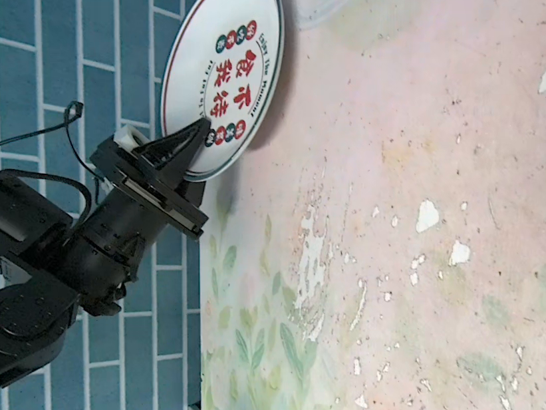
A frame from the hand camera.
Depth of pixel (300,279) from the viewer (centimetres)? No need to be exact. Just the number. 41
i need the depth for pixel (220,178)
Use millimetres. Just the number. 630
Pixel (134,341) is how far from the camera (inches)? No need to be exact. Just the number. 28
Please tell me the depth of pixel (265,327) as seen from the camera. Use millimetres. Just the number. 479
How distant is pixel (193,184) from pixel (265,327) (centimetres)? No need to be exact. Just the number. 16
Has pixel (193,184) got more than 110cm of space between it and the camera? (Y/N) N.
